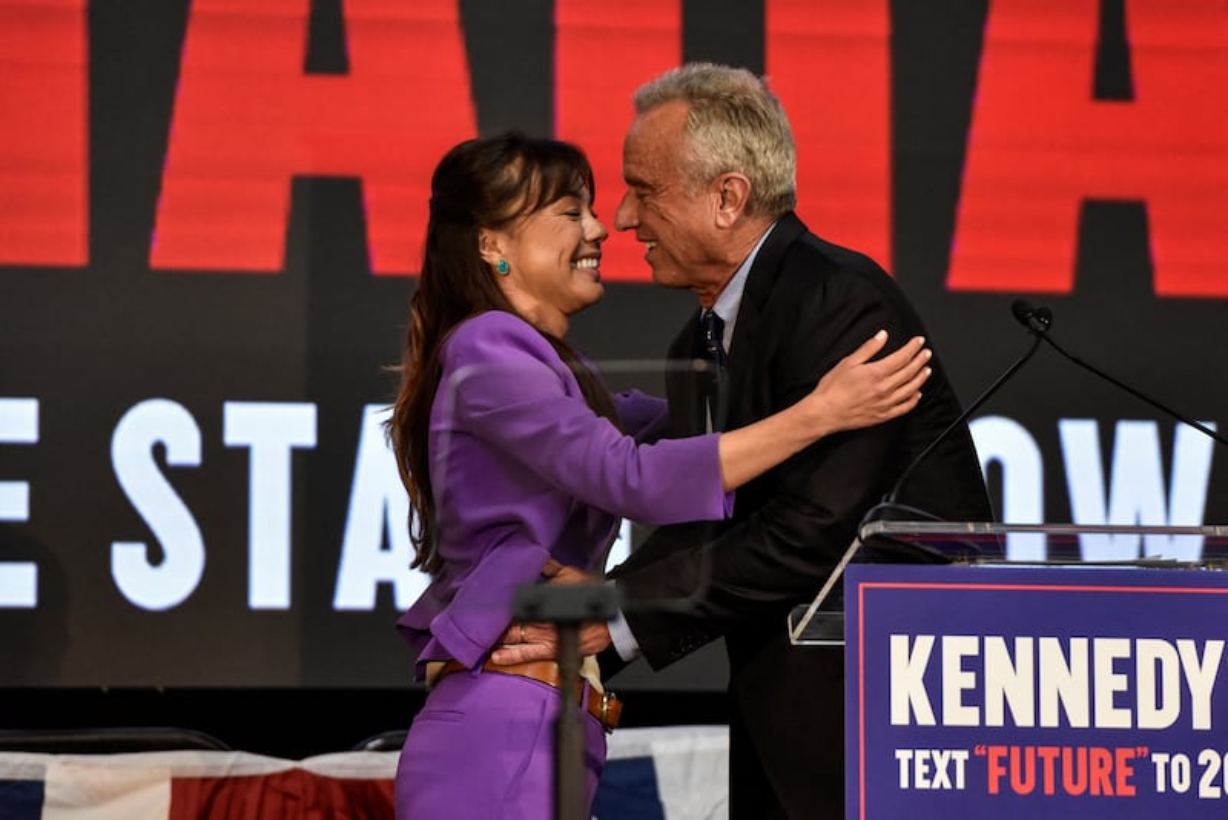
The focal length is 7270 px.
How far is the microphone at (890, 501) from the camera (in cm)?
739.4
